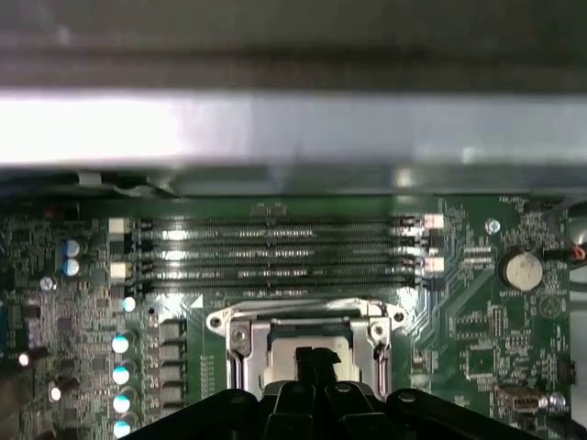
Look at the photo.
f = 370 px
The distance from the camera to the chip near column 284, row 358 comes out to 0.178 metres.
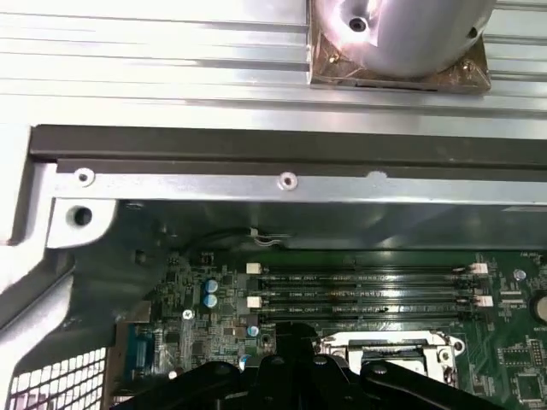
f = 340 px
The distance from the camera to the case wall near column 291, row 182 comes out to 0.086 metres.
